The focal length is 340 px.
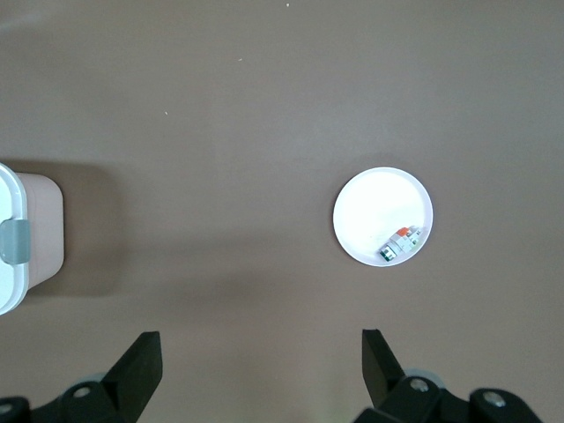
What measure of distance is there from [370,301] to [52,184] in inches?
24.93

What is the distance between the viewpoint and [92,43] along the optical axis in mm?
618

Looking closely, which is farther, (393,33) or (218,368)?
(218,368)

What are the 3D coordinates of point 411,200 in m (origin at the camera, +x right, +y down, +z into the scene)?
(0.237, -0.023, 0.635)

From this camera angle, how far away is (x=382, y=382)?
118 mm

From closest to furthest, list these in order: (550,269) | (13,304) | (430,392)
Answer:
(430,392) < (13,304) < (550,269)

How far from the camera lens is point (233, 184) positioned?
64.2cm

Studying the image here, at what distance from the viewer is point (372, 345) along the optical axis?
134mm

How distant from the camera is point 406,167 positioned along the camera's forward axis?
2.093 feet

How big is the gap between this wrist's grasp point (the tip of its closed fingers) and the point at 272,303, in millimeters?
513

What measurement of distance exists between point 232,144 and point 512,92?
1.732 ft

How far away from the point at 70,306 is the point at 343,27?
2.436ft

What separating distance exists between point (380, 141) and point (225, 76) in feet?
1.02

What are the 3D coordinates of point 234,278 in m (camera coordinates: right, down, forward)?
(-0.095, 0.127, 0.659)

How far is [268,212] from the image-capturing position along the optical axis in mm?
647

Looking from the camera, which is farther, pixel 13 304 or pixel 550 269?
pixel 550 269

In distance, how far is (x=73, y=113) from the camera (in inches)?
24.79

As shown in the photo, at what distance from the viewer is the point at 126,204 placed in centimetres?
64.6

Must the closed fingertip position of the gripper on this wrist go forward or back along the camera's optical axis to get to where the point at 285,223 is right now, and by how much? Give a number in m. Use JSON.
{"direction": "forward", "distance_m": 0.485}

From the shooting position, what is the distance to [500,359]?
67.3 cm

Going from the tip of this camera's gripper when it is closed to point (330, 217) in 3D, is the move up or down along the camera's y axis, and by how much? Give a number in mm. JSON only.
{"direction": "up", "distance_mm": 52}

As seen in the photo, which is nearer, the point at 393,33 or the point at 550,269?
the point at 393,33

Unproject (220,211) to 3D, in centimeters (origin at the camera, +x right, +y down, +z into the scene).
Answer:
(-12.0, -0.2, 64.7)

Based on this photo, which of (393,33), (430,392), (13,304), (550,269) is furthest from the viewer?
(550,269)

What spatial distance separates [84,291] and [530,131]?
0.91 meters

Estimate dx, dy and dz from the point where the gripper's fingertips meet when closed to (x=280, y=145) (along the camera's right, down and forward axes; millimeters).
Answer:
(5, -184, 471)

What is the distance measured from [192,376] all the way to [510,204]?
0.70 m
